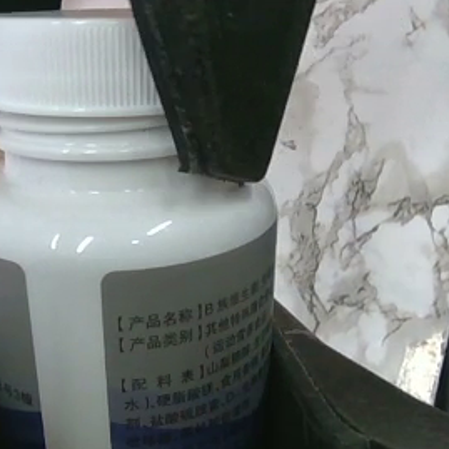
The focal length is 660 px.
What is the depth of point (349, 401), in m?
0.08
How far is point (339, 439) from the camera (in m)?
0.07
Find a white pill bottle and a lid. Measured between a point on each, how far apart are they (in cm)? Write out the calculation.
White pill bottle: pixel (119, 269), depth ≈ 8.3 cm
Lid: pixel (75, 60), depth ≈ 8.0 cm
Gap across the image ≈ 2.6 cm
Depth gap = 8.3 − 8.0 = 0.3 cm
Total distance = √(gap across the image² + depth gap²) = √(2.6² + 0.3²) = 2.6 cm
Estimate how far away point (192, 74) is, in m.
0.07
